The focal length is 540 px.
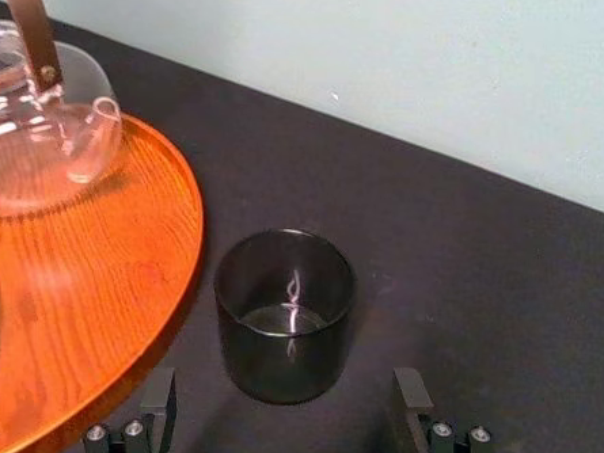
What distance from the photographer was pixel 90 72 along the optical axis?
352 mm

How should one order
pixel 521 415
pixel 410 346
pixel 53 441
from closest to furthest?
pixel 53 441 → pixel 521 415 → pixel 410 346

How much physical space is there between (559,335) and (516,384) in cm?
4.5

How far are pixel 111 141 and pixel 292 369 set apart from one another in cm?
19.2

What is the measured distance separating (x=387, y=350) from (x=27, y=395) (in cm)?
18.5

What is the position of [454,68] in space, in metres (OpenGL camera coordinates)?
(0.109, 0.114, -0.392)

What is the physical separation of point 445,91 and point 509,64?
49 millimetres

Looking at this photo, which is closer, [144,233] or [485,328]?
[485,328]

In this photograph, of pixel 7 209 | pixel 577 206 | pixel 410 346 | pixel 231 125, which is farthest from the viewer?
pixel 231 125

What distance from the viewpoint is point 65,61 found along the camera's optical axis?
343 mm

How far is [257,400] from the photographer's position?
0.264 m

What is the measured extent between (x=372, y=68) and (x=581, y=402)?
275 millimetres

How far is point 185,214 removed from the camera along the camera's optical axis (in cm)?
35.8

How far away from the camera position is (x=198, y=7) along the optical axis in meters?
0.486

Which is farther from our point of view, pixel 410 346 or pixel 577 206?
pixel 577 206

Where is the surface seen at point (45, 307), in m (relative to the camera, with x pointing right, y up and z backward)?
(-0.147, -0.046, -0.297)

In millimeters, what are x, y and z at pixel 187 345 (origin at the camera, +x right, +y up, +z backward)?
(-62, -64, -287)

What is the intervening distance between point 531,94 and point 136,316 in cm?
29.6

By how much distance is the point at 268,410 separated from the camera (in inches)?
10.26

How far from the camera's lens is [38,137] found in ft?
1.031

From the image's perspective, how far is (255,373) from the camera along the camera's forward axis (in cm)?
24.9

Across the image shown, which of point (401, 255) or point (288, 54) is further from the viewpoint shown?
point (288, 54)

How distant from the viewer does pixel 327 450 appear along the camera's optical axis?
0.247 metres
